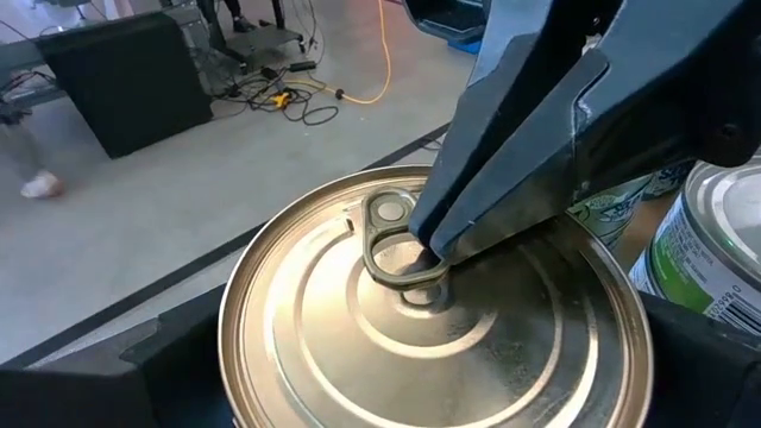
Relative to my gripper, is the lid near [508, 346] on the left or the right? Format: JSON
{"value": "right"}
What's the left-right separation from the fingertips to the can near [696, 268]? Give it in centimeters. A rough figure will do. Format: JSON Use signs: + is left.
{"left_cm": -9}
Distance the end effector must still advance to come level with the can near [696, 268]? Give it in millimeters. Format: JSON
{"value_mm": 12}
